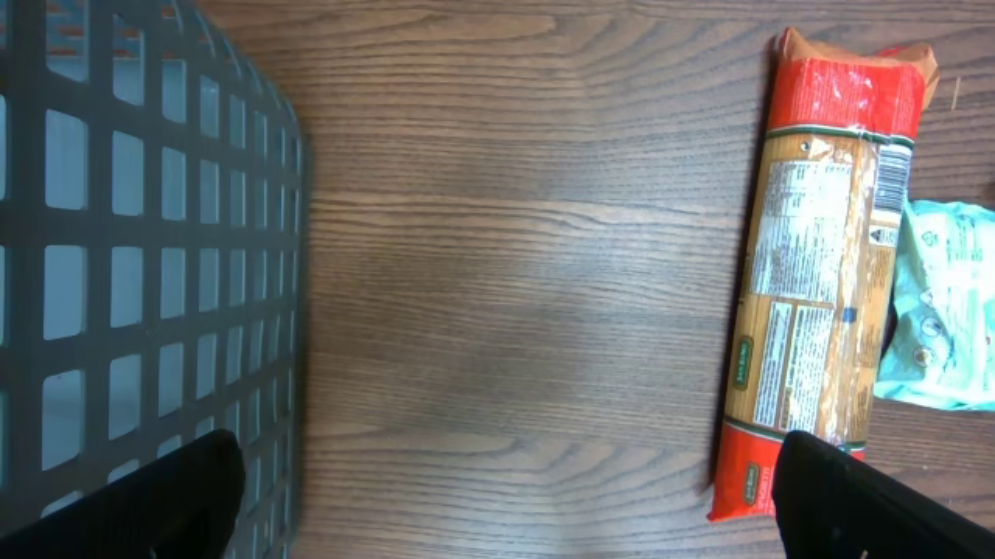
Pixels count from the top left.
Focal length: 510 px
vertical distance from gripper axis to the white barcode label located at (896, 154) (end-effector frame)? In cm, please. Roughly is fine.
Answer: 1 up
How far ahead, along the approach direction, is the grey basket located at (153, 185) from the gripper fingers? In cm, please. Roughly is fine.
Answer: 12
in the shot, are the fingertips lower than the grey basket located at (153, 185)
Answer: yes
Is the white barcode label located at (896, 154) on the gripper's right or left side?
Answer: right
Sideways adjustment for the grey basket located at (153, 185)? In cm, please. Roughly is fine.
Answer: 13 left
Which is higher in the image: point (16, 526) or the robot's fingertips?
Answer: the robot's fingertips
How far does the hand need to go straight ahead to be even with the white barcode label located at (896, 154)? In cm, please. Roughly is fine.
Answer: 22
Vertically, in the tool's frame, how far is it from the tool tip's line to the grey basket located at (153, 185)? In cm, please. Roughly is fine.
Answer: 2 up
